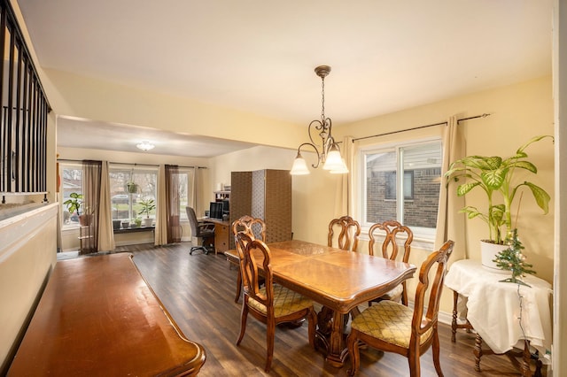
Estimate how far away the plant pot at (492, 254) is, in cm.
224.8
